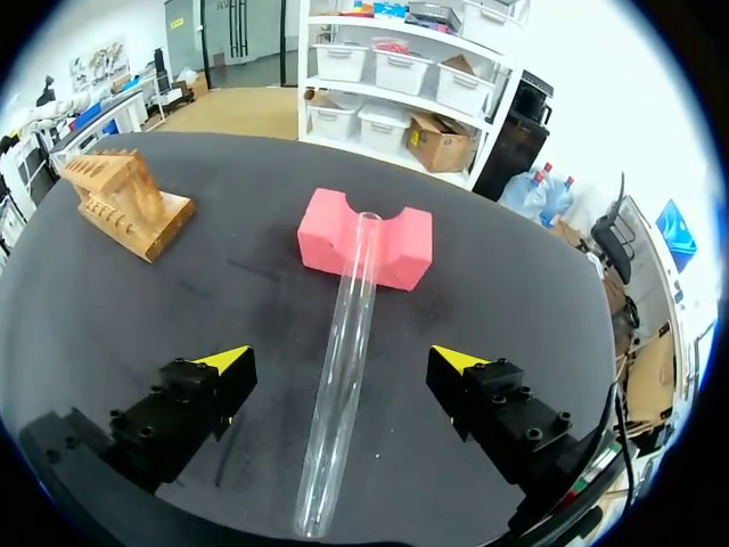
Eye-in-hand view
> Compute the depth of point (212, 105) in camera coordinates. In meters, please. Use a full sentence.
The z-distance from the camera to point (212, 105) is 2.24 m.
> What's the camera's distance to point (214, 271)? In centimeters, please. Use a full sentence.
Point (214, 271) has a depth from the camera of 16 cm.
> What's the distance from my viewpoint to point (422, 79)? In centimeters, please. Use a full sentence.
From the lens, point (422, 79) is about 91 cm away.
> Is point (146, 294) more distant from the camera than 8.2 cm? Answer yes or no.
Yes
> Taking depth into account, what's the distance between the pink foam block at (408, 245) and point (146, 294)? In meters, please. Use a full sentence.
A straight line from the pink foam block at (408, 245) to point (146, 294) would be 0.20 m long.
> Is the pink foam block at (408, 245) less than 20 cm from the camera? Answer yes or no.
Yes
